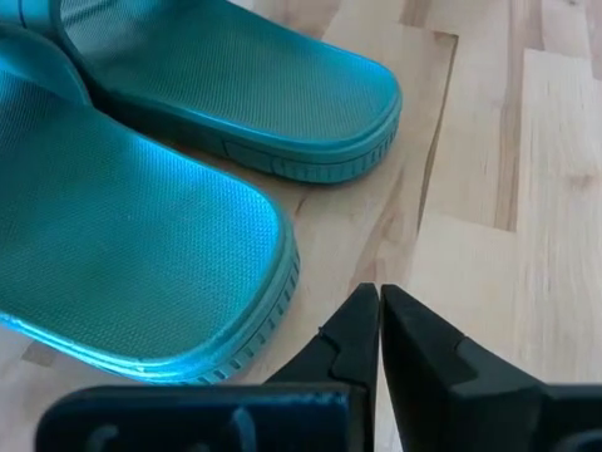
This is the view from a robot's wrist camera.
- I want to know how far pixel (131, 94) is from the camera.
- 20.1 cm.
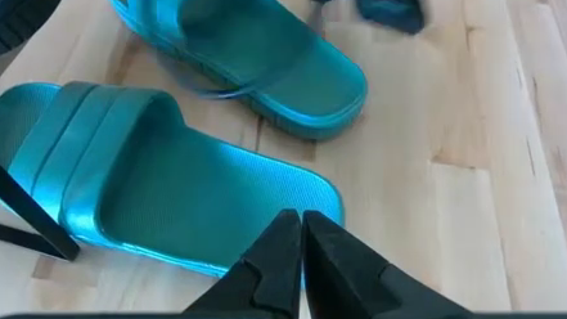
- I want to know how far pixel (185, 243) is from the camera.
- 26.2 cm.
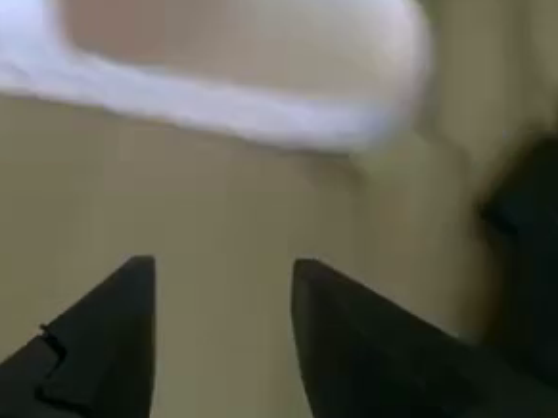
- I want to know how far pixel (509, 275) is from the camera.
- 41.7 cm.
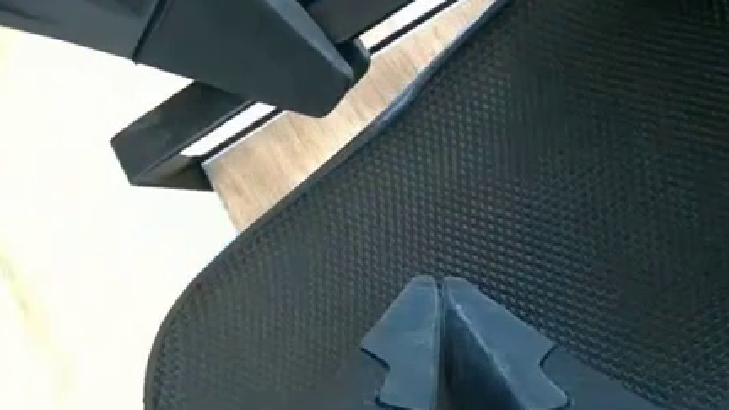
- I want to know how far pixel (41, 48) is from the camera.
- 36.7 cm.
